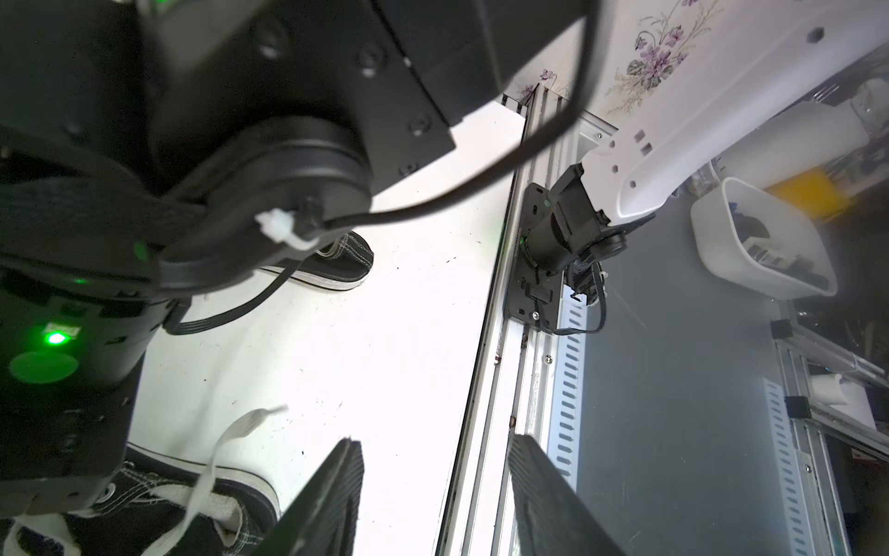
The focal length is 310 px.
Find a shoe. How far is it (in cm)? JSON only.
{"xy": [334, 269], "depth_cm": 29.6}
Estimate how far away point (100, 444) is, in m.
0.119
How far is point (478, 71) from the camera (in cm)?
6.4
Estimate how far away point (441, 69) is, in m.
0.062
